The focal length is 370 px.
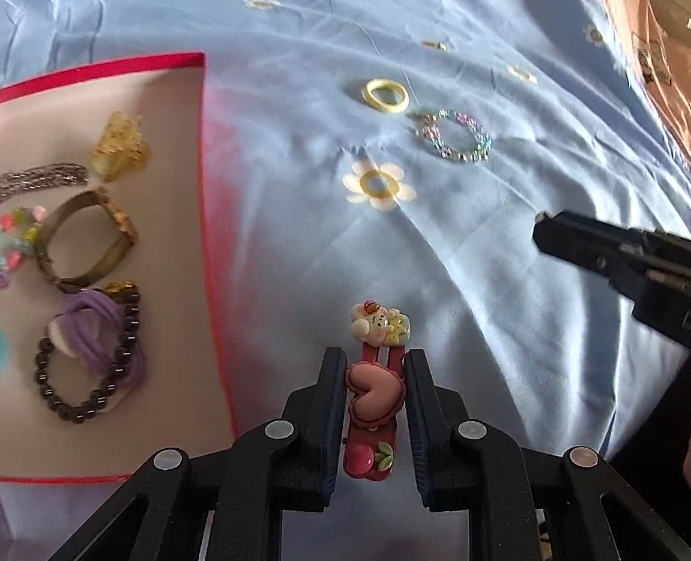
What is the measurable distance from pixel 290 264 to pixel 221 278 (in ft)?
0.112

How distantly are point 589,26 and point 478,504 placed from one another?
74.0cm

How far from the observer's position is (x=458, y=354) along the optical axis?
0.531 ft

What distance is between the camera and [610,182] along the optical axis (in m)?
0.282

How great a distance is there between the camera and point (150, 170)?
0.199 meters

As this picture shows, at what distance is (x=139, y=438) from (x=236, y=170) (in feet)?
0.517

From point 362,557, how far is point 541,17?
0.753 m

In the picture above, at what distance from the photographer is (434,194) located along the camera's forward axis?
22.8cm

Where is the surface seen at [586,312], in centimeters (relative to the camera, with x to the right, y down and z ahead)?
(14.8, 2.1, 19.3)

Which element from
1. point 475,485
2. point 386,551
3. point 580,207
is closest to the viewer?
point 475,485

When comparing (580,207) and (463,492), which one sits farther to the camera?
(580,207)

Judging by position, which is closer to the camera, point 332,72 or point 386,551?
point 386,551

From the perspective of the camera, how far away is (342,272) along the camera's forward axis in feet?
0.592

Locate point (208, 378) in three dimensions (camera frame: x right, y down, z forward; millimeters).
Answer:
(-58, 41, 145)

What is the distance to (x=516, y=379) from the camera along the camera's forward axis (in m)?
0.158

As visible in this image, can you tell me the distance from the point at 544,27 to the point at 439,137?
48.0cm

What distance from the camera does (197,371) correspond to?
0.146 meters

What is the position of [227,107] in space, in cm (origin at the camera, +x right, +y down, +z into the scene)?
(-9.0, -12.7, 24.4)

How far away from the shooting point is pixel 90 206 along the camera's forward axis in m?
0.173

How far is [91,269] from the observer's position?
5.97 inches

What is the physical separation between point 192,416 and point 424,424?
3.94 inches

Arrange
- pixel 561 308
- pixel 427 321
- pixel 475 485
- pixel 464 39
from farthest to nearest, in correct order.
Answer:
1. pixel 464 39
2. pixel 561 308
3. pixel 427 321
4. pixel 475 485

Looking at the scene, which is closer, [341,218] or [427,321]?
[427,321]
